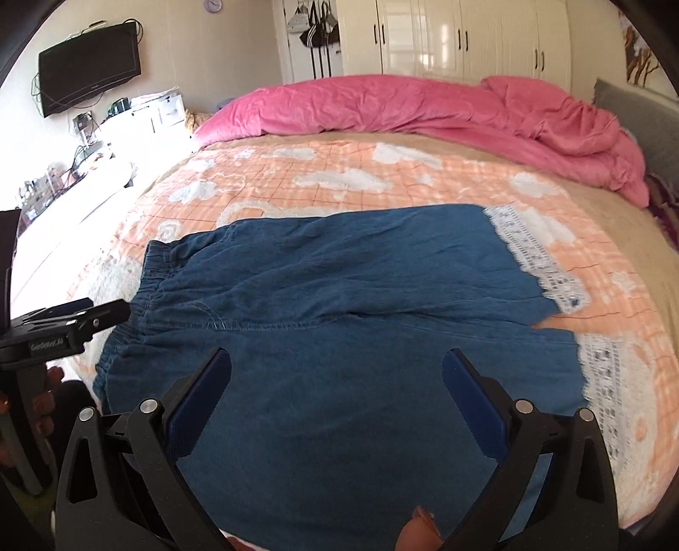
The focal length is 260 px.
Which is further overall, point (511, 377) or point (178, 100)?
point (178, 100)

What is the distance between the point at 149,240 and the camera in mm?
366

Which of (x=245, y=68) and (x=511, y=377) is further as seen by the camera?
(x=245, y=68)

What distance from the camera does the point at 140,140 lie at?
3.392ft

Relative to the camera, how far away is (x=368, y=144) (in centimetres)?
51.9

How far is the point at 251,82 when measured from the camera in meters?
2.133

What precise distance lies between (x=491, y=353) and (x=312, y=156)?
538mm

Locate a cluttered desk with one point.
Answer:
(85, 169)

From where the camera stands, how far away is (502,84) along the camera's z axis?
58.1cm

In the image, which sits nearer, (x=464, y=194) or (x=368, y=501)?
(x=368, y=501)

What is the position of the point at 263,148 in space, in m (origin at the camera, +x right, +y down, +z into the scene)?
(-0.207, -0.366, 0.644)

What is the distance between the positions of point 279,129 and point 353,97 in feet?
0.885

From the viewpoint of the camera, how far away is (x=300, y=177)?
46.2 centimetres

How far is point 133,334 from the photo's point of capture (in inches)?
8.00

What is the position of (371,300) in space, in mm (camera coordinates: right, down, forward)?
(28, 18, 211)

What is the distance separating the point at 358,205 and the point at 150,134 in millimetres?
1563

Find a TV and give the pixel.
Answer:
[88,64]

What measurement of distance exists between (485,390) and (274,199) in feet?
1.323

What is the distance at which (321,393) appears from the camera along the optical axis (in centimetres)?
16.8

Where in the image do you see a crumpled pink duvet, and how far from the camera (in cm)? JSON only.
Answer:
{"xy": [424, 109], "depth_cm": 63.0}
